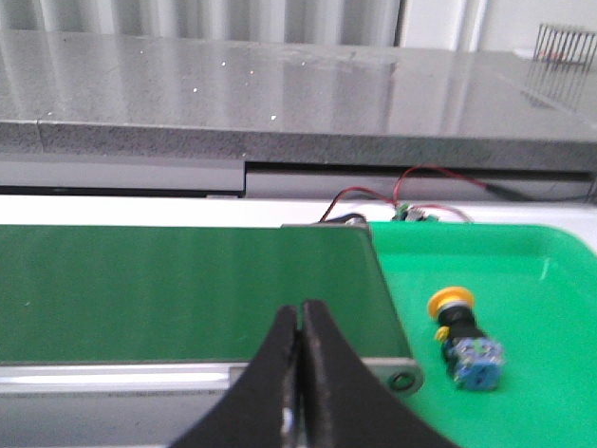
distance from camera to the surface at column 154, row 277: 33.0 cm
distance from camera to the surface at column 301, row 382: 9.0 cm
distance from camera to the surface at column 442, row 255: 48.9 cm
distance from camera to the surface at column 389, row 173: 58.1 cm
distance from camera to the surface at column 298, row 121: 56.4 cm
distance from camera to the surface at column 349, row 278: 34.2 cm
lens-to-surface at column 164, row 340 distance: 28.2 cm
